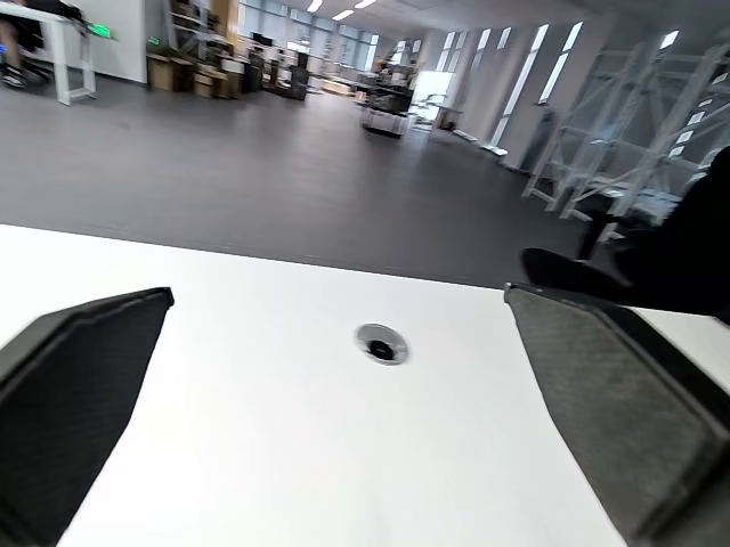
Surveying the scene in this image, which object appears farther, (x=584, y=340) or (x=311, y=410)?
(x=311, y=410)

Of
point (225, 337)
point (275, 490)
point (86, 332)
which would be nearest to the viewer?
point (86, 332)

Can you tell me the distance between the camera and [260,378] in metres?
0.29

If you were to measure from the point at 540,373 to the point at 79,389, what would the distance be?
0.10 metres

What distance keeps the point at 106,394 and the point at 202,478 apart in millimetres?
181

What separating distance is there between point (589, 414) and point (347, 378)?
26.4 centimetres

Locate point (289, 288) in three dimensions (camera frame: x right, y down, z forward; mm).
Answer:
(-91, 0, 414)

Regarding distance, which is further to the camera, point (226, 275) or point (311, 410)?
point (226, 275)

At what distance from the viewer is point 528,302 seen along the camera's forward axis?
0.09 m

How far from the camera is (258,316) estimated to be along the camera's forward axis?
36.1cm

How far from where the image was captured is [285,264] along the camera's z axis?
460mm

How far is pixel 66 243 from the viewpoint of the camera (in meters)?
0.38

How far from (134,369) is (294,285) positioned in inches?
13.58

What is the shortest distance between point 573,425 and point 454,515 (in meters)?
0.21

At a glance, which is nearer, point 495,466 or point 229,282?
point 495,466

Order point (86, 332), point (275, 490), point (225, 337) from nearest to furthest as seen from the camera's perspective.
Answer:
point (86, 332), point (275, 490), point (225, 337)

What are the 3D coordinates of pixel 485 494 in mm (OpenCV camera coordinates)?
(88, 151, 254)

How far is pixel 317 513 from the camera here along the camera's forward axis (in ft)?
0.71

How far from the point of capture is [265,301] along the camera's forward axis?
0.38m

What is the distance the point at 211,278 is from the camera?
394 mm

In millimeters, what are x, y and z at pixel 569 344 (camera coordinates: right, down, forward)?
(42, 12, 71)

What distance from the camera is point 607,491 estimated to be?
6.2 centimetres
